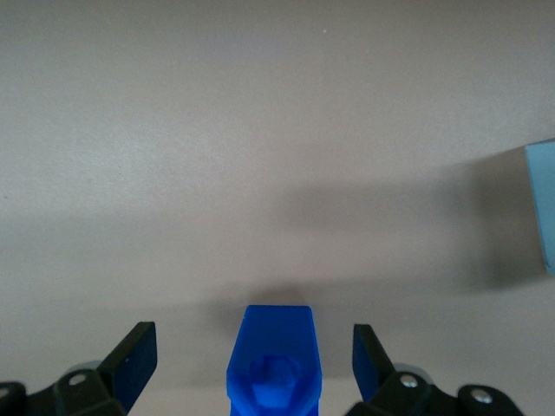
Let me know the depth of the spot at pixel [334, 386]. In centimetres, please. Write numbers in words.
Twenty-four centimetres.
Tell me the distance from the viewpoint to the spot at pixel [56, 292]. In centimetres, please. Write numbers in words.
Twenty-three centimetres.
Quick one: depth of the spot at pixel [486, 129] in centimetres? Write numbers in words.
Twenty-two centimetres.
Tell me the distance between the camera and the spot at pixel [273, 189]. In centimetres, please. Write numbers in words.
Twenty-three centimetres.
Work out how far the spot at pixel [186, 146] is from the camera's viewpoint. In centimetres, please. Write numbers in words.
Twenty-two centimetres.
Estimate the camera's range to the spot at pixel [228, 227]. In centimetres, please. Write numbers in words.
Twenty-three centimetres.
